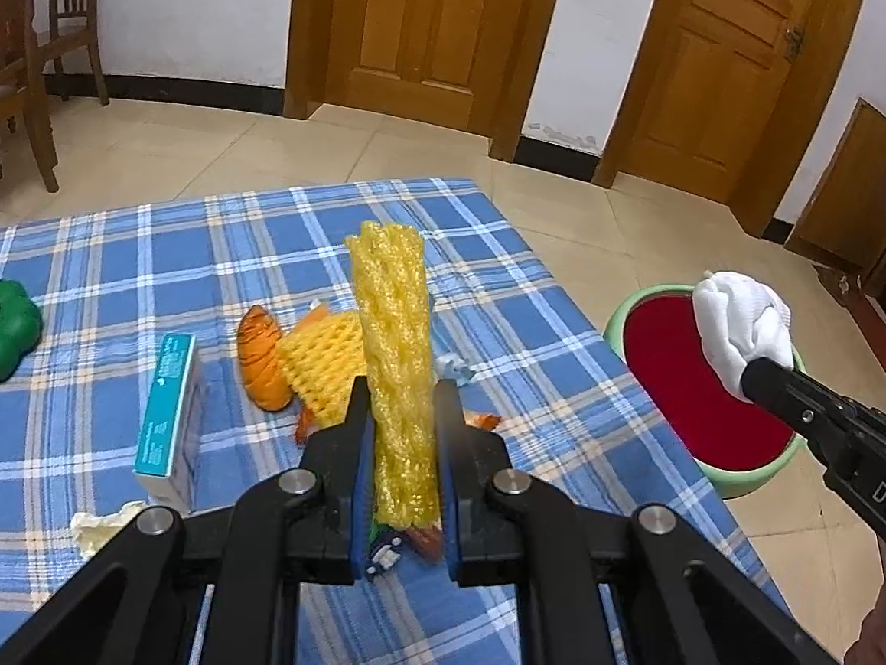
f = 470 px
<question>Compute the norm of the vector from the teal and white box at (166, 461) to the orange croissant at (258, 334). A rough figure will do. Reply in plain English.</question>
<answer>Straight line: 4 inches.</answer>
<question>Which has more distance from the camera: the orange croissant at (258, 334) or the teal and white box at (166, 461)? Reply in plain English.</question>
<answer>The orange croissant lies farther out.</answer>
